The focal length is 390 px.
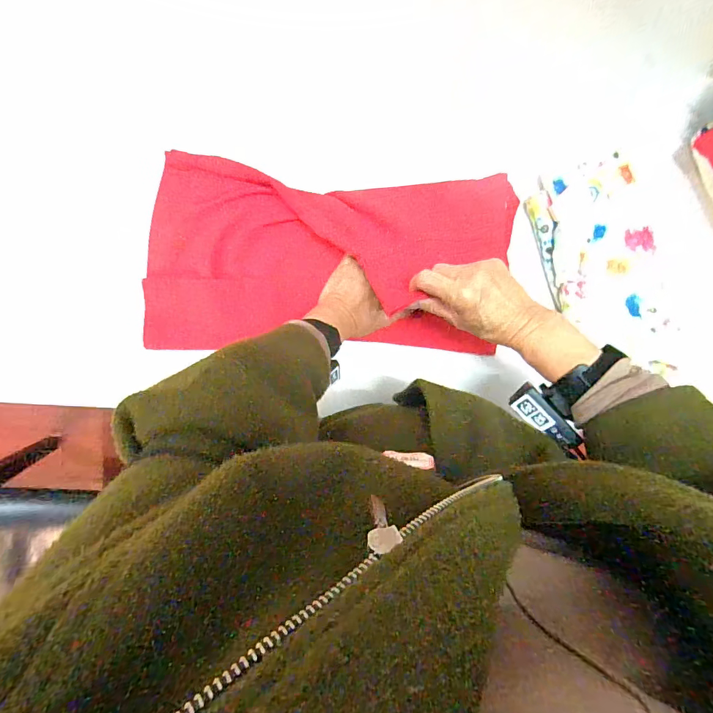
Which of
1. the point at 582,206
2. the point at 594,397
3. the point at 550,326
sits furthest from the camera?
the point at 582,206

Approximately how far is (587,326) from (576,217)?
0.138 metres

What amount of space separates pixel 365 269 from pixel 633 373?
328 millimetres

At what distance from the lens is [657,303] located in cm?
51.8

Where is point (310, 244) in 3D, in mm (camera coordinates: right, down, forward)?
(-59, -144, 506)

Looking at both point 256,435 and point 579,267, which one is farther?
point 579,267

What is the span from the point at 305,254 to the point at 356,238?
0.071 meters

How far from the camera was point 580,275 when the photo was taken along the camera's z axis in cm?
50.2

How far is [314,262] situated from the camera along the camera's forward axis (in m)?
0.513

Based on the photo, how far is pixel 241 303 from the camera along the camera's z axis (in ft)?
1.716

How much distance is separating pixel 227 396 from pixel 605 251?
0.489 metres

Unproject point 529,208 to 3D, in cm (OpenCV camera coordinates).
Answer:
(22.5, -19.2, 51.0)

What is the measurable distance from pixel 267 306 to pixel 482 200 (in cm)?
31.3

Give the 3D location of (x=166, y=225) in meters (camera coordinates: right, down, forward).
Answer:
(-0.236, -0.163, 0.488)

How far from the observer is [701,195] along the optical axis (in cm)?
52.9

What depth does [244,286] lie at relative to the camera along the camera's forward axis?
518 mm

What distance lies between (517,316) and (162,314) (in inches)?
16.40

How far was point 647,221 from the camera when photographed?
0.490 meters

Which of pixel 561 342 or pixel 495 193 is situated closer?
pixel 561 342

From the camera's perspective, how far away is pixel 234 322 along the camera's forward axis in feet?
1.724

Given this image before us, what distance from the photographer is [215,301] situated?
514mm

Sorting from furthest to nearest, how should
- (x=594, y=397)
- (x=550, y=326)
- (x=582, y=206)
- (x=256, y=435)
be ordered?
(x=582, y=206) > (x=550, y=326) > (x=594, y=397) > (x=256, y=435)

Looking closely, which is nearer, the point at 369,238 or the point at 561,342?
the point at 561,342
